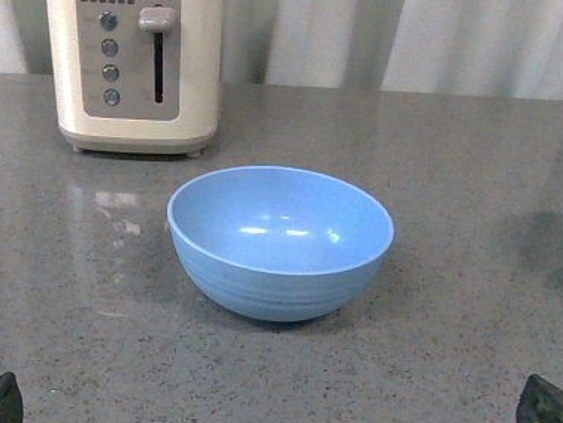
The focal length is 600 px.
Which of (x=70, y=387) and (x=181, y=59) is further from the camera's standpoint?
(x=181, y=59)

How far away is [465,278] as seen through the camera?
0.424 meters

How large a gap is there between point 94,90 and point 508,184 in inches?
15.20

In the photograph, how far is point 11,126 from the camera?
23.95 inches

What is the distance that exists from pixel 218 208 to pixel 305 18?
1.472 ft

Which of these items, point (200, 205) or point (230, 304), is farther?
point (200, 205)

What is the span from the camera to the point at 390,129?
2.320 ft

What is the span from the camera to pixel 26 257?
1.276 feet

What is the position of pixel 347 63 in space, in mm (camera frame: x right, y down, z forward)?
(84, -193, 823)

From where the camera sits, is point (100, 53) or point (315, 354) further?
point (100, 53)

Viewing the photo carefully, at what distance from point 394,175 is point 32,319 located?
0.366 meters

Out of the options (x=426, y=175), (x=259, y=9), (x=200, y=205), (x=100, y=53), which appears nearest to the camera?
(x=200, y=205)

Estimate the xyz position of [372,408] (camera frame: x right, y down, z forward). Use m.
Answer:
(0.046, 0.100, 0.300)

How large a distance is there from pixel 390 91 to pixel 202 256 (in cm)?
58.0

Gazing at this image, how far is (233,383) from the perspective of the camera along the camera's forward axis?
30.4 centimetres

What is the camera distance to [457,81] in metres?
0.848

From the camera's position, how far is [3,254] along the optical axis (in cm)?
39.0

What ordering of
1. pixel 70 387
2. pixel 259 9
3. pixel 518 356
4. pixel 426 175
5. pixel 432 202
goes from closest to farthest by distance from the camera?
1. pixel 70 387
2. pixel 518 356
3. pixel 432 202
4. pixel 426 175
5. pixel 259 9

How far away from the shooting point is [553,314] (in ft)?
1.297

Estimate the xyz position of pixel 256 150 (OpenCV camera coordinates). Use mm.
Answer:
(-27, -60, 606)

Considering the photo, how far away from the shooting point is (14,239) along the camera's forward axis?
407 mm

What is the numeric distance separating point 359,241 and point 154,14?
24.3cm

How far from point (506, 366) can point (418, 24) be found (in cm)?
56.2
